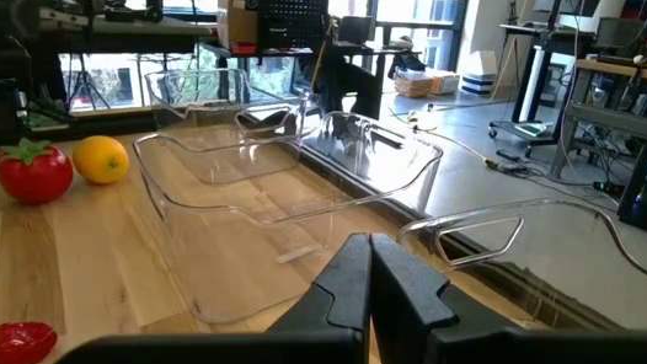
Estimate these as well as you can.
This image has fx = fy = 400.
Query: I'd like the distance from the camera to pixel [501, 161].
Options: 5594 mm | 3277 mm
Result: 3277 mm
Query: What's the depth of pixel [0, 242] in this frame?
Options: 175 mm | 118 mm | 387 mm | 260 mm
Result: 387 mm
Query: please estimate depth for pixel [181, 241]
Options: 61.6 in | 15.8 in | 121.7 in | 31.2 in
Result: 15.8 in
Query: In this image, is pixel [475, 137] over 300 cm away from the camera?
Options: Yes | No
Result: Yes
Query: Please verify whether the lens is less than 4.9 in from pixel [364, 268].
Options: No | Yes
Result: Yes
